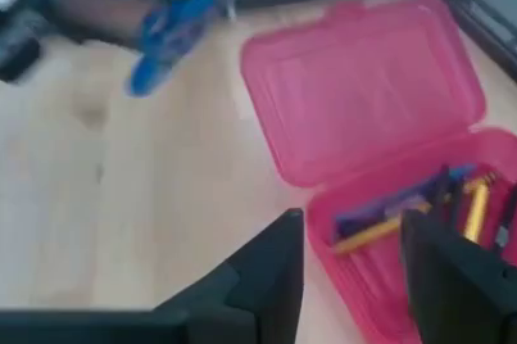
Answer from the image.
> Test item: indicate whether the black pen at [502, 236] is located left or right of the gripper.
right
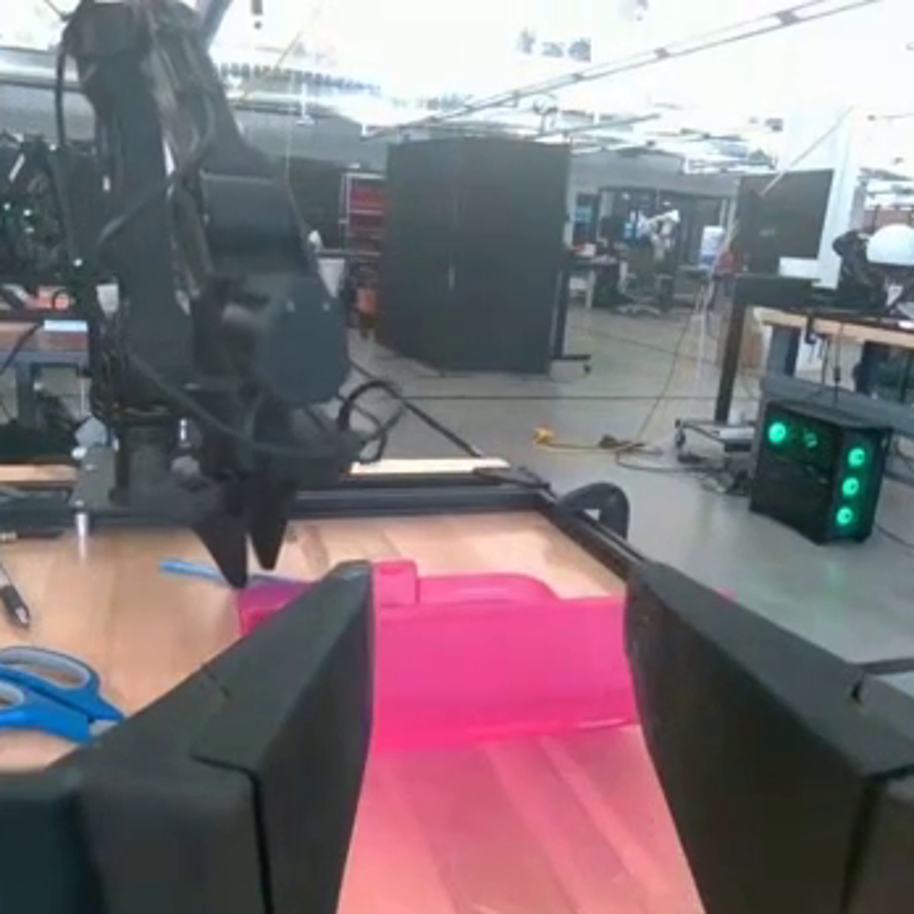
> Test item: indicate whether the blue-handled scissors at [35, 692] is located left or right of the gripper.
left
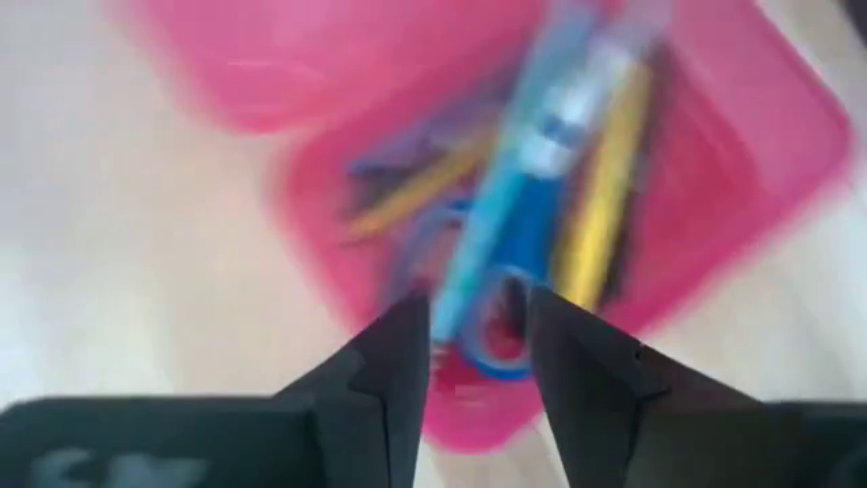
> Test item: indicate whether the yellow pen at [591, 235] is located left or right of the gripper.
right
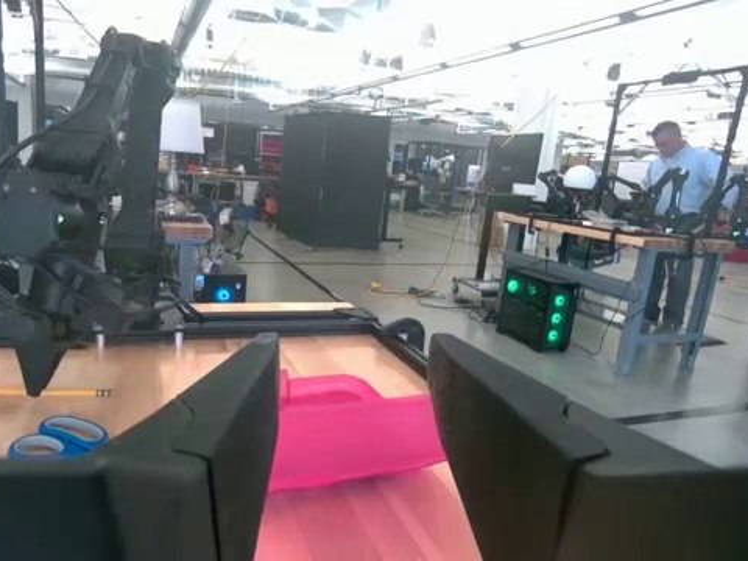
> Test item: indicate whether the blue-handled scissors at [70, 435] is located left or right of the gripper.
left
